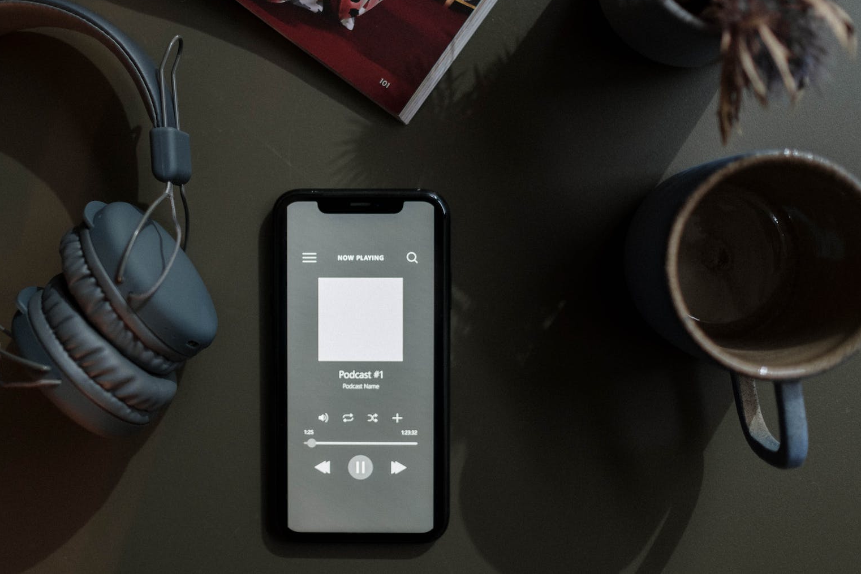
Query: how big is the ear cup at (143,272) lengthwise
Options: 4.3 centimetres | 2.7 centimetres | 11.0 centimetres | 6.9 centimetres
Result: 6.9 centimetres
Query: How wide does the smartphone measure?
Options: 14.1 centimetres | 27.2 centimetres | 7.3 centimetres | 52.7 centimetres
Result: 7.3 centimetres
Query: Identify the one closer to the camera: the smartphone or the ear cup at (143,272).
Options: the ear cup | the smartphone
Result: the ear cup
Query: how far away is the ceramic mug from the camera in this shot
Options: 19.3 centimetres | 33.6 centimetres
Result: 33.6 centimetres
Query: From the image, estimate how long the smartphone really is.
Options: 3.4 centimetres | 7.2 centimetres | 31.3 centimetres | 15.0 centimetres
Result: 15.0 centimetres
